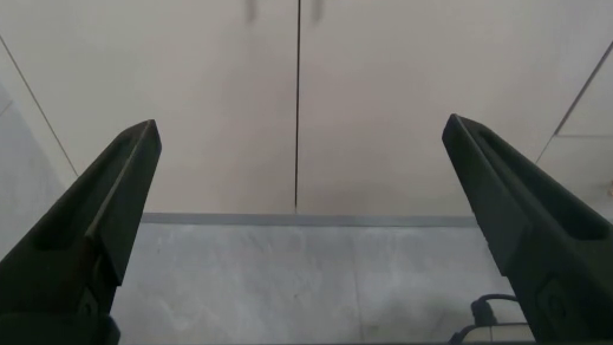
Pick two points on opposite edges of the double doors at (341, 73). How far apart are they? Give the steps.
Actual size ≈ 76.1 cm
Edge pixels: (21, 73), (591, 73)
Size in pixels = 591 - 21 = 570 px
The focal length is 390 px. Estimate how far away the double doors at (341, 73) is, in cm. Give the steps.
Depth = focal length · actual size / size in pixels = 390 · 76.1 / 570 = 52.1 cm
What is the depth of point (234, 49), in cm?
48.6
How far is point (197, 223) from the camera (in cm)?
83.8
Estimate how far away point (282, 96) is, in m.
0.537
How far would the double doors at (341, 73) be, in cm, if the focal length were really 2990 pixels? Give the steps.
Depth = focal length · actual size / size in pixels = 2990 · 76.1 / 570 = 399.2 cm
